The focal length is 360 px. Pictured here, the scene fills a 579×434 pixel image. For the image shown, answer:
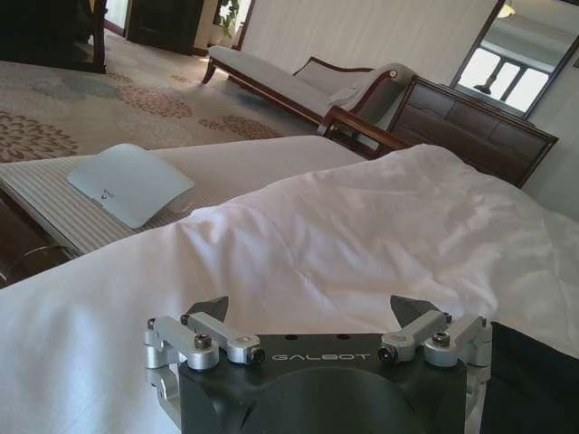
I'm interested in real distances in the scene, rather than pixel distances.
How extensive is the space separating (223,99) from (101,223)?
2839 millimetres

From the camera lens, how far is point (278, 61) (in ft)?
12.296

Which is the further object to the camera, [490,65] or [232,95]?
[232,95]

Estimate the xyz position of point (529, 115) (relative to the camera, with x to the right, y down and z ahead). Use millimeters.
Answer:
(1908, -844, 2830)

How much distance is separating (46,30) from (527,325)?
125.08 inches

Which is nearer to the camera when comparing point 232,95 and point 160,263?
point 160,263

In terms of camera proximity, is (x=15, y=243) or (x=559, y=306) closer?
(x=15, y=243)

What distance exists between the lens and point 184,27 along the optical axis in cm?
408.3

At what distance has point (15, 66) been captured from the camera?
2099 mm

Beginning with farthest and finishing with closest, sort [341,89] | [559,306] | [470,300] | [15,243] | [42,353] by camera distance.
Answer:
1. [341,89]
2. [559,306]
3. [470,300]
4. [15,243]
5. [42,353]

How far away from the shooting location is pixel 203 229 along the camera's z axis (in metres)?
0.347

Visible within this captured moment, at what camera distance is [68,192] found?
620mm

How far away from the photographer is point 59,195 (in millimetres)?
604

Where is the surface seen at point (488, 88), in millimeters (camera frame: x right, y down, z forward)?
(1624, -1088, 2905)

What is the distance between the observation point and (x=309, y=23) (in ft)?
11.456

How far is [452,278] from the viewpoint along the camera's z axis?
51.3cm

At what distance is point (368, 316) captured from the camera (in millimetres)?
377

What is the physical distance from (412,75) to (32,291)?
3045 mm

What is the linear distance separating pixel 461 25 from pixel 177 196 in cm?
316.8

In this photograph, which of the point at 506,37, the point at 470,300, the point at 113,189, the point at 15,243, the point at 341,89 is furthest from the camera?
the point at 341,89

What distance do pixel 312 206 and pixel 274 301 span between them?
0.160 m

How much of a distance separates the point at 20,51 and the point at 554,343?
289.7 cm

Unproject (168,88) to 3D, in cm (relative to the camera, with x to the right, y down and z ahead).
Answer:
(-98.7, -107.7, 288.7)
